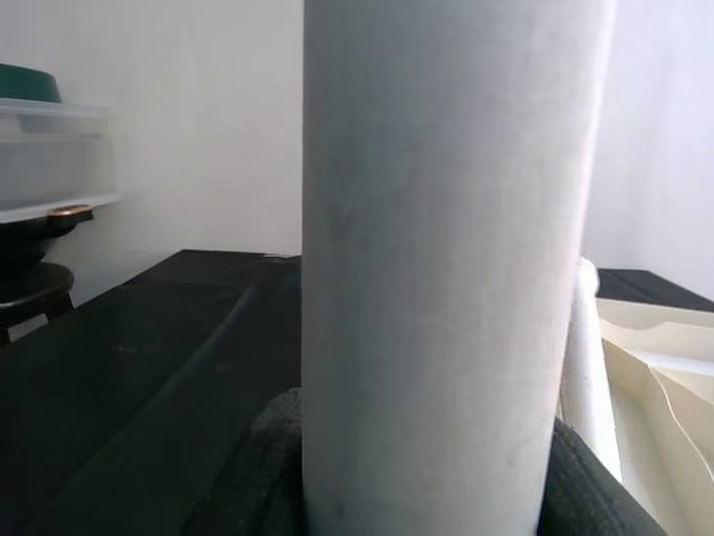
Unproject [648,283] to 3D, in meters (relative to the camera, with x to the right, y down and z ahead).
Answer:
(0.480, 0.030, 0.735)

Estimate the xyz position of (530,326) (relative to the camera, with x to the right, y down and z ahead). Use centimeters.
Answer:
(2.1, 0.7, 5.4)

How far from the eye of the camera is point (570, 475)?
6.2 centimetres

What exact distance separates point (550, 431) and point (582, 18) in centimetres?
5.1

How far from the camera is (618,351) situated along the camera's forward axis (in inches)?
15.37

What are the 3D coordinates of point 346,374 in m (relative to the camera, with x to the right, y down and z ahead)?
(-0.001, 0.014, 0.057)

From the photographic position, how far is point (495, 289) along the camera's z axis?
0.05m

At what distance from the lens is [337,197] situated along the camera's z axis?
5.5 centimetres

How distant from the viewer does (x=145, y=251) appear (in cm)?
85.9

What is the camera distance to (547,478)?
0.06m

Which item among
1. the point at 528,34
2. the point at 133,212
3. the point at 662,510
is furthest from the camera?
the point at 133,212

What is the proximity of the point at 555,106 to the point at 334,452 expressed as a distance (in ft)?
0.17

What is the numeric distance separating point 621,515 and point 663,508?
0.879 feet

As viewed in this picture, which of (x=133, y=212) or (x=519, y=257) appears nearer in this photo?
(x=519, y=257)

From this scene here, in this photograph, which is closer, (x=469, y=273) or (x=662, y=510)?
(x=469, y=273)

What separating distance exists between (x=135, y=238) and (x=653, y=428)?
842 millimetres

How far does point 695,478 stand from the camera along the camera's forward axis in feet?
0.84

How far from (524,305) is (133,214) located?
0.91 metres

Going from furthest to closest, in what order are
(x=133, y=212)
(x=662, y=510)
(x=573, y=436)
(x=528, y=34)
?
(x=133, y=212) > (x=662, y=510) > (x=573, y=436) > (x=528, y=34)

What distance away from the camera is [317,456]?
63 millimetres

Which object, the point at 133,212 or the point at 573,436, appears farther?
the point at 133,212

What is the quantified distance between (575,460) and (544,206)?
0.126 feet

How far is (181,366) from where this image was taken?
1.404 ft
